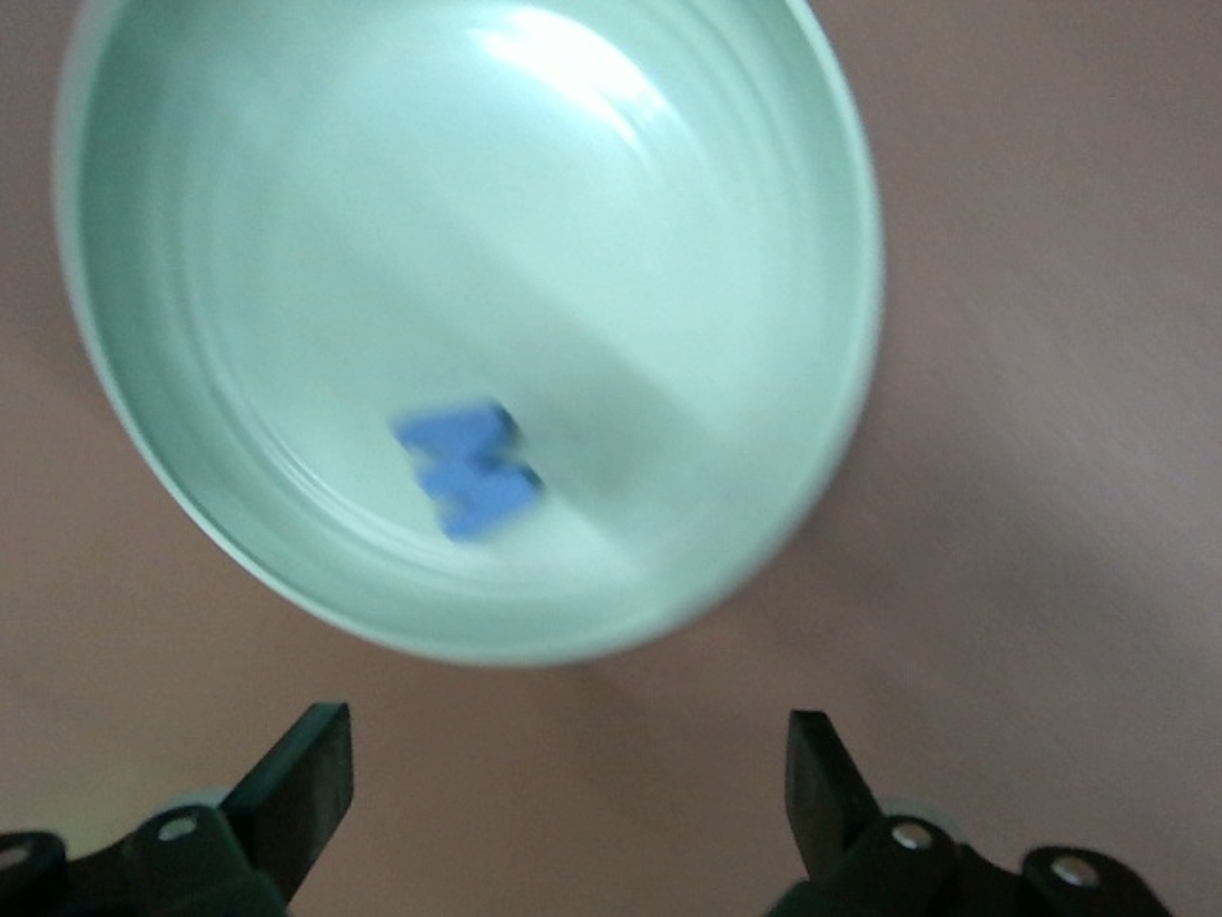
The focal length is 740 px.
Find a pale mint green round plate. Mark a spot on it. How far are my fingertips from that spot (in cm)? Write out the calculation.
Where the fingertips would meet: pixel (570, 746), depth ~ 16.4 cm
Pale mint green round plate: pixel (841, 381), depth ~ 17.0 cm
Forward = object depth - fingertip depth = 17.0 - 16.4 = 0.6 cm
Right of the fingertips ~ 6.2 cm
Down from the fingertips ~ -8.2 cm
Total distance = sqrt(forward**2 + right**2 + down**2) = sqrt(0.6**2 + 6.2**2 + (-8.2)**2) = 10.3 cm
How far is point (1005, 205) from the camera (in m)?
0.178
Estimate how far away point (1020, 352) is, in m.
0.188
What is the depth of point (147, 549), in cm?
24.7
